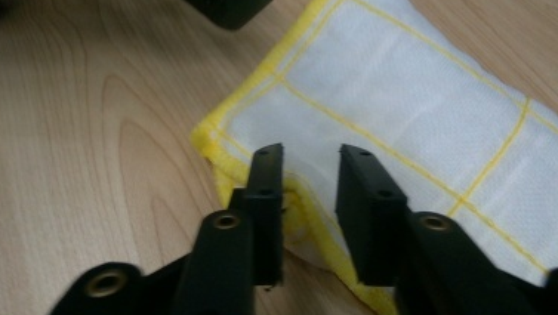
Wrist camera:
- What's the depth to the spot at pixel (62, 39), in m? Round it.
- Close to 0.16m.
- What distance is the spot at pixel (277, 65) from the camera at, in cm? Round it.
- 13cm or so.
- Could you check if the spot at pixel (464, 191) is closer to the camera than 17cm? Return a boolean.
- true
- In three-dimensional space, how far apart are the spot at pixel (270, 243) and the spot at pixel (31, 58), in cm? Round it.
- Approximately 16cm.
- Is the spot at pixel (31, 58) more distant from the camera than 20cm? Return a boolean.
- false
